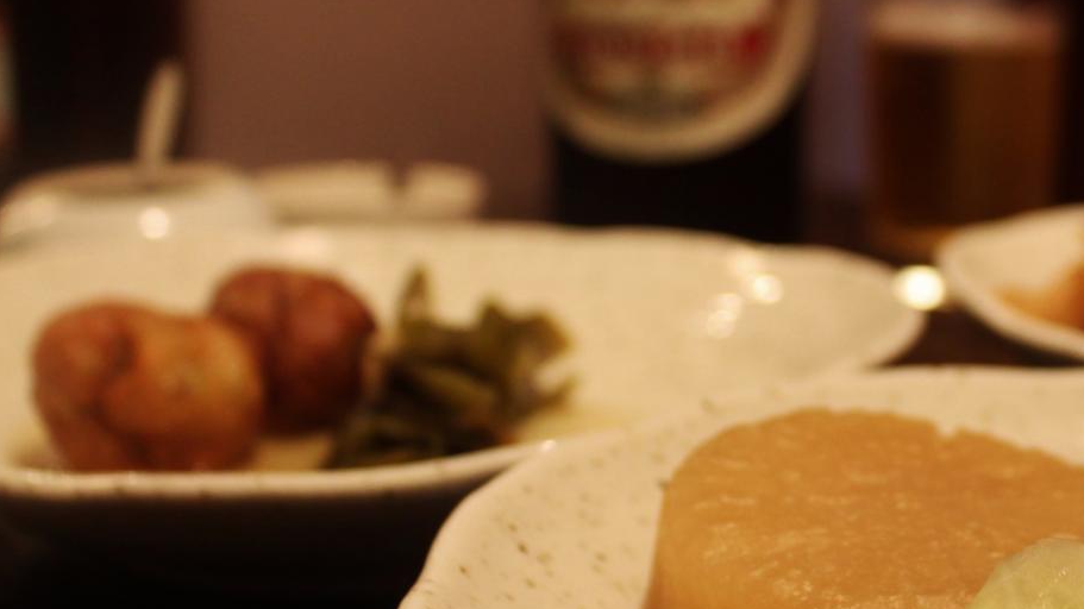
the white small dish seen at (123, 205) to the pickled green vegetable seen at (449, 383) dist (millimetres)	167
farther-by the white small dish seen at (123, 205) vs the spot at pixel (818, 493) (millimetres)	214
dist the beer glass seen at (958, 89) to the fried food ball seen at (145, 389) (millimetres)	337
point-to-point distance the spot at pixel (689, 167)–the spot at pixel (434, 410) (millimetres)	209
